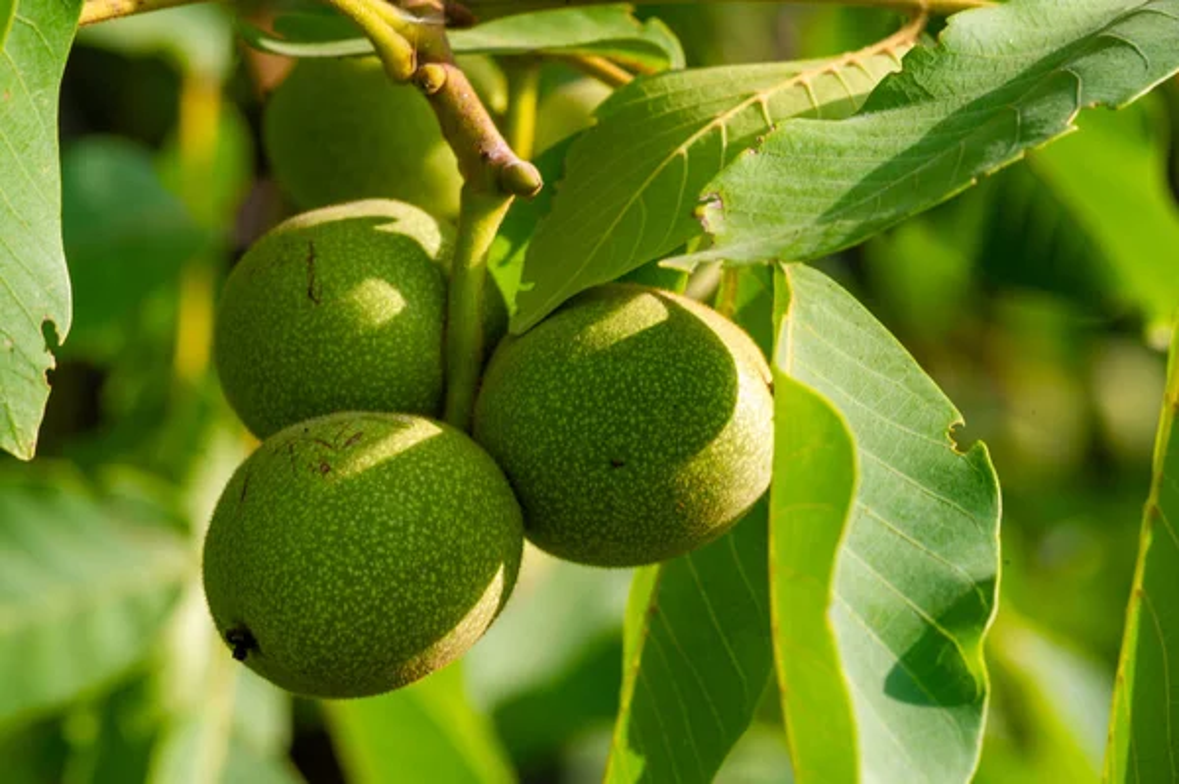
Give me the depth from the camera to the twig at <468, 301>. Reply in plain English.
Close to 14.2 inches.
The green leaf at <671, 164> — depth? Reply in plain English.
About 13.9 inches.
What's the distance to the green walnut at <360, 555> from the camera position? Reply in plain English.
The camera is 13.0 inches from the green walnut at <360, 555>.
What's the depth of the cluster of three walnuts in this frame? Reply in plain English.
13.2 inches from the camera.
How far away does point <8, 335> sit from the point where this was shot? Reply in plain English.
About 12.4 inches.
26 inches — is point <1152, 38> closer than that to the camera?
yes
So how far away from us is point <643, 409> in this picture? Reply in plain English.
13.4 inches or so.
